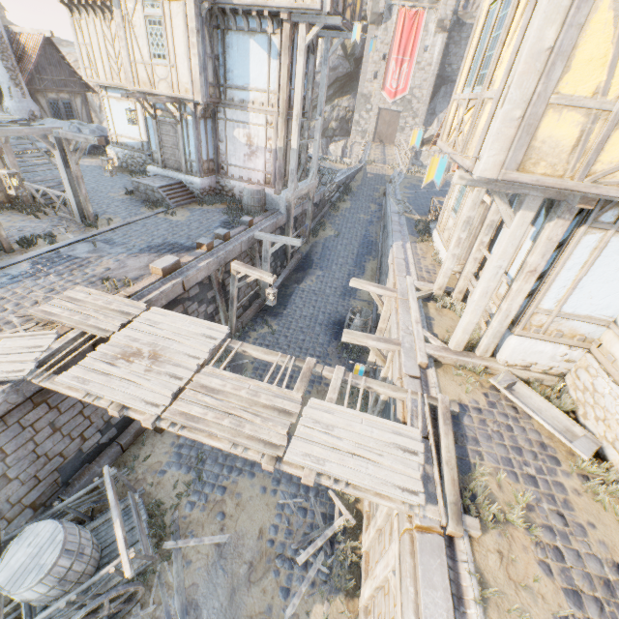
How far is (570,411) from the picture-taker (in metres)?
6.37

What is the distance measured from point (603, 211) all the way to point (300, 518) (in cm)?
848

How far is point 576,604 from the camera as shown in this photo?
3801 mm

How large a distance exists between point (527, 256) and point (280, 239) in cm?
808

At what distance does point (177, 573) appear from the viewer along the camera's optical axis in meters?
6.13

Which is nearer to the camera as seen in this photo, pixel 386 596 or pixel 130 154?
pixel 386 596

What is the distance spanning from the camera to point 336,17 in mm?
10273

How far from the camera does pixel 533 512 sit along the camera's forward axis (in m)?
4.65

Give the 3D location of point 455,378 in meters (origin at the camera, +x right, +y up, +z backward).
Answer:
(3.19, -1.52, -6.79)

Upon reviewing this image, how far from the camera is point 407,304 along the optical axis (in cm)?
884

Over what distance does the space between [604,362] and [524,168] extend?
14.3 feet

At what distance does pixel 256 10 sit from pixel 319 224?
1039cm

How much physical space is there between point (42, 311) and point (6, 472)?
3.12 meters

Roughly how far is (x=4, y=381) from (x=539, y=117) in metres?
9.41

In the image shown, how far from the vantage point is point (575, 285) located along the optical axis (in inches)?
230

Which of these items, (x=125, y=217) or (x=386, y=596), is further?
(x=125, y=217)

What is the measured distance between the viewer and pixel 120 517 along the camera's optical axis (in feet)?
17.1

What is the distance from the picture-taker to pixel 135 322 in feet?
22.1

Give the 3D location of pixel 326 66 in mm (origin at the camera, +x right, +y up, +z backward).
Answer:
(728, 10457, -13305)

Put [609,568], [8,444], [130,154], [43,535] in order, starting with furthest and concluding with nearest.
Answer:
[130,154], [8,444], [43,535], [609,568]

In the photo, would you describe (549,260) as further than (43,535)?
Yes

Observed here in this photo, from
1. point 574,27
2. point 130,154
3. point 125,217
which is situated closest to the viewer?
point 574,27

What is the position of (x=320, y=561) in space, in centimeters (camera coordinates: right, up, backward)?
(23, -531, -652)
